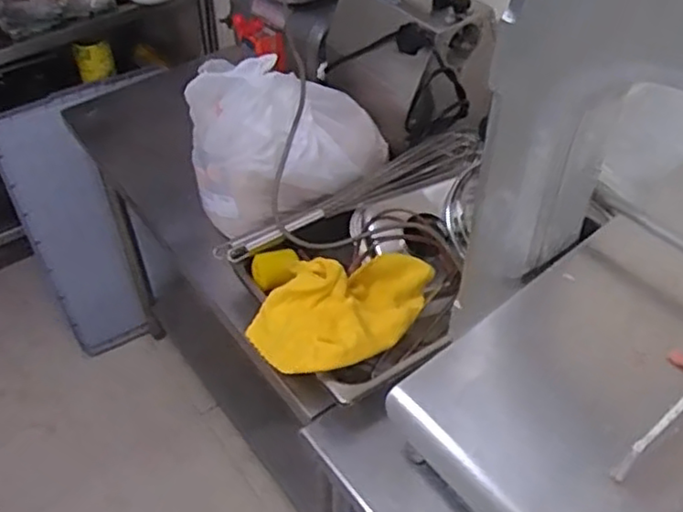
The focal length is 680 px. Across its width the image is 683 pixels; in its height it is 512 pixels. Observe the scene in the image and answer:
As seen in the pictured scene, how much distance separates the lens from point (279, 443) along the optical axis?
1.846m

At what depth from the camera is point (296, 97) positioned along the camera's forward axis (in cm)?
104.9

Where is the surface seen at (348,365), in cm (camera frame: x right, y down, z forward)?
(0.9, 14.4, 89.5)

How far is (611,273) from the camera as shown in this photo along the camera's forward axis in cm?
59.4

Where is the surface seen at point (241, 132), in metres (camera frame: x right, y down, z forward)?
(-0.154, -0.191, 1.038)

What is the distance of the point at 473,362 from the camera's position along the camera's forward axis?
21.76 inches

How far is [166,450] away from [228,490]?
22.8 centimetres

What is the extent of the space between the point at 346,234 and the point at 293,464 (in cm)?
94.1

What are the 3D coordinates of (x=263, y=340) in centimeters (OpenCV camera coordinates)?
(-11.1, 12.1, 96.1)

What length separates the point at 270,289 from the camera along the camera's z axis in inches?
40.05

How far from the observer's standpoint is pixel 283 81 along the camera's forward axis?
40.29 inches

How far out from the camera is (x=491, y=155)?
0.559 metres

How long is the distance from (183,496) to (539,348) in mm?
1487

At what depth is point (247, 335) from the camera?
38.93 inches

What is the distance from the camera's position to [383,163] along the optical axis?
120.2 cm

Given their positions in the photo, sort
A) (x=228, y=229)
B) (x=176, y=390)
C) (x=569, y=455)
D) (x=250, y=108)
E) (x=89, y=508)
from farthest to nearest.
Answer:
(x=176, y=390), (x=89, y=508), (x=228, y=229), (x=250, y=108), (x=569, y=455)

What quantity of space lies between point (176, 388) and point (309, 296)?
1221 mm

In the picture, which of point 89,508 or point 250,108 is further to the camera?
point 89,508

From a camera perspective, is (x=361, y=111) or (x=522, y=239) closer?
(x=522, y=239)

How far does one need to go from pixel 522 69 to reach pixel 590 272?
0.205 metres

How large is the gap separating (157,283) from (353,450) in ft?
4.089

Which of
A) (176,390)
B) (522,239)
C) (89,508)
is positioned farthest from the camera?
(176,390)

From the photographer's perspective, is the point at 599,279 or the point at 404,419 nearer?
the point at 404,419
